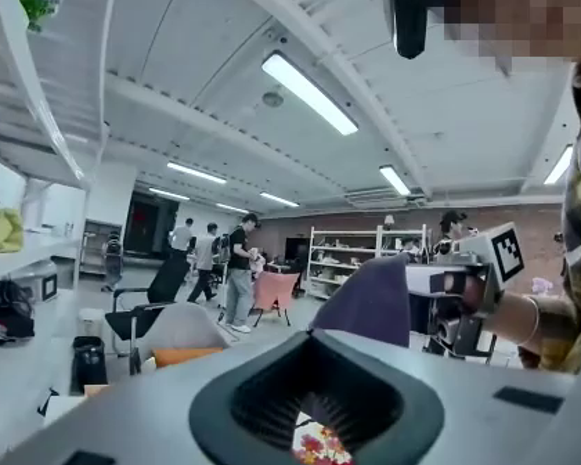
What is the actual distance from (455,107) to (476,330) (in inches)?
105.37

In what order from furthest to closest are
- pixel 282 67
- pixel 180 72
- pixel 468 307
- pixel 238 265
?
pixel 238 265
pixel 180 72
pixel 282 67
pixel 468 307

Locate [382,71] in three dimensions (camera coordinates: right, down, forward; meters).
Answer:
(0.842, -1.520, 1.568)

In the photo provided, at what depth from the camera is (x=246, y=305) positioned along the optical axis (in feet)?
9.757

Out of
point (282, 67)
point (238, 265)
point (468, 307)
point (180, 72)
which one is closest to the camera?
point (468, 307)

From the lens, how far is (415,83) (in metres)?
1.602

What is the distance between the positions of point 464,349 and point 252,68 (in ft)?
8.101

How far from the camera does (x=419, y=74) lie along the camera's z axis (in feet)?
4.831

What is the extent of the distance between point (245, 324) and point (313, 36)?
360.3 cm

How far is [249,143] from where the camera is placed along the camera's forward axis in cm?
312.1

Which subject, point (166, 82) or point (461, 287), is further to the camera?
point (166, 82)

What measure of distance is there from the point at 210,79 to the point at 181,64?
1.166ft

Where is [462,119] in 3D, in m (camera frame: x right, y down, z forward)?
(2.023, -1.350, 1.851)

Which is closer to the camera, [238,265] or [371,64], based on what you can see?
[371,64]

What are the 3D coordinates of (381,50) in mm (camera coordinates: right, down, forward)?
(748, -1557, 1352)

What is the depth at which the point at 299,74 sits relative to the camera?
1.420m

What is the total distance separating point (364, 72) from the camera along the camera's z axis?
5.361 feet

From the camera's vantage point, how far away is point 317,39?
1231 mm

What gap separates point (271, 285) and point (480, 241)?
3018 mm

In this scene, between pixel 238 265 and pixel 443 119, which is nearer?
pixel 443 119

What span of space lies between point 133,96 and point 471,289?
3234 mm

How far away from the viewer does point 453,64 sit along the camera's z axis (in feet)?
4.052

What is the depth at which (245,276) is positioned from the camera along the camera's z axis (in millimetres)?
2984
